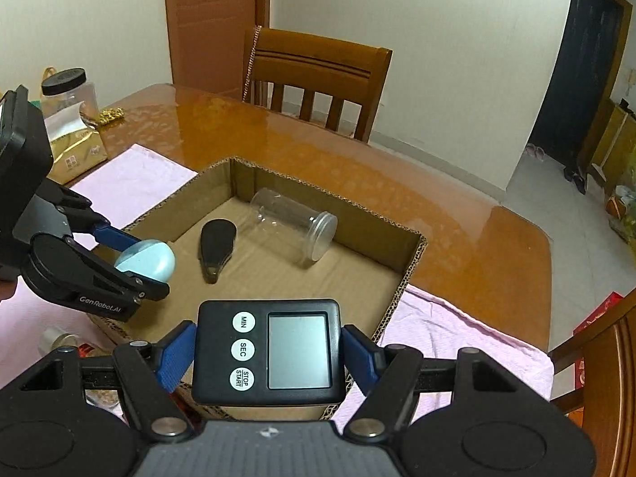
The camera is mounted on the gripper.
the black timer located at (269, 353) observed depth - 119 millimetres
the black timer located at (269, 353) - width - 55 millimetres
